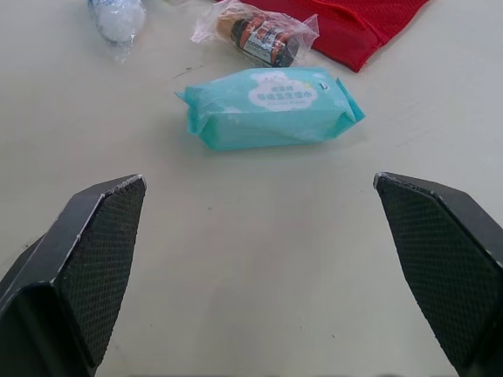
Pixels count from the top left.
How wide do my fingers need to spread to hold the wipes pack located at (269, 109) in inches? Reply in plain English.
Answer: Looks like 2.0 inches.
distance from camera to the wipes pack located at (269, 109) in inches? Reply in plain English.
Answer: Depth: 7.7 inches.
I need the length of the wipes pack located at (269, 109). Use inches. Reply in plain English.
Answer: Around 4.2 inches long.
